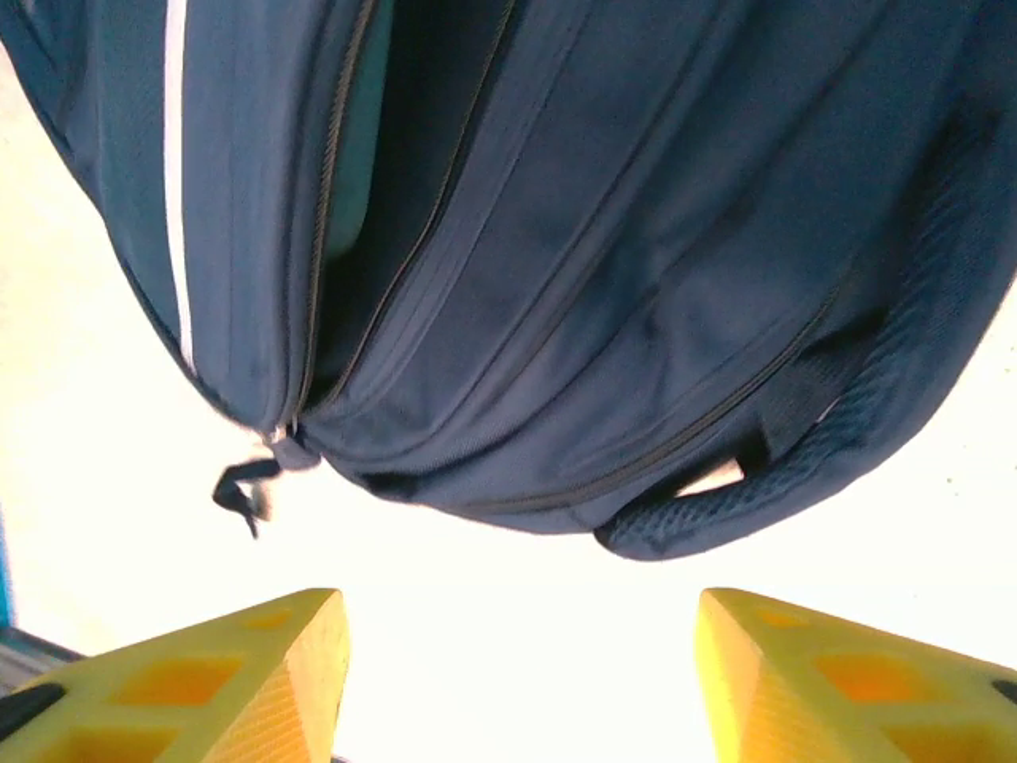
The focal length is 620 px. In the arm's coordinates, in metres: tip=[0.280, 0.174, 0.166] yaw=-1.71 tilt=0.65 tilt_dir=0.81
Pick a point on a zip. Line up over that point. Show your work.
Zip: at (612, 484)
Going straight down, the gripper lands at: (701, 480)
Gap right in the image ≈ -0.022 m
Gap up in the image ≈ -0.001 m
Image right, in the arm's axes = (cos(yaw), sin(yaw)) = (cos(-1.71), sin(-1.71)) = (-0.139, -0.990)
Image up, in the arm's axes = (-sin(yaw), cos(yaw)) = (0.990, -0.139)
Move = gap right × image right + gap up × image up = -0.022 × (-0.139, -0.990) + (-0.001) × (0.990, -0.139) = (0.002, 0.022) m
New position = tip + move = (0.280, 0.174) + (0.002, 0.022) = (0.282, 0.196) m
Length of the move = √(0.002² + 0.022²) = 0.022 m
Lined up already (within 0.02 m)? 0.022 ≥ 0.02, so no
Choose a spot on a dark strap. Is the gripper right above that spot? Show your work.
Dark strap: at (958, 274)
Going straight down, the gripper lands at: (701, 480)
Gap right in the image ≈ 0.058 m
Gap up in the image ≈ 0.055 m
Image right, in the arm's axes = (cos(yaw), sin(yaw)) = (cos(-1.71), sin(-1.71)) = (-0.139, -0.990)
Image up, in the arm's axes = (-sin(yaw), cos(yaw)) = (0.990, -0.139)
Move = gap right × image right + gap up × image up = 0.058 × (-0.139, -0.990) + 0.055 × (0.990, -0.139) = (0.046, -0.065) m
New position = tip + move = (0.280, 0.174) + (0.046, -0.065) = (0.326, 0.109) m
Length of the move = √(0.046² + (-0.065)²) = 0.080 m
Lined up (within 0.02 m)? 0.080 ≥ 0.02, so no
